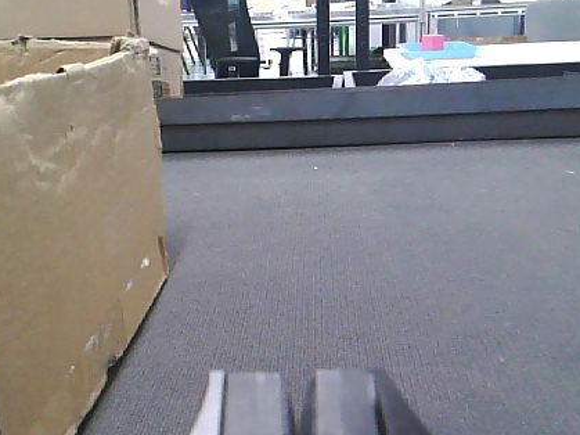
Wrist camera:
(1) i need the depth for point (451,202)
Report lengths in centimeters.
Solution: The camera is 70.5 centimeters from point (451,202).
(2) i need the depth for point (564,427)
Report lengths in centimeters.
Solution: The camera is 34.7 centimeters from point (564,427).
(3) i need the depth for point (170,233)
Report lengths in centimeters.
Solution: The camera is 66.8 centimeters from point (170,233).
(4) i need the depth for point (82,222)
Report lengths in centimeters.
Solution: The camera is 37.4 centimeters from point (82,222).
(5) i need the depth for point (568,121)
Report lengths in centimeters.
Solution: The camera is 95.1 centimeters from point (568,121).
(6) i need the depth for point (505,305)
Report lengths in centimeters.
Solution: The camera is 48.0 centimeters from point (505,305).
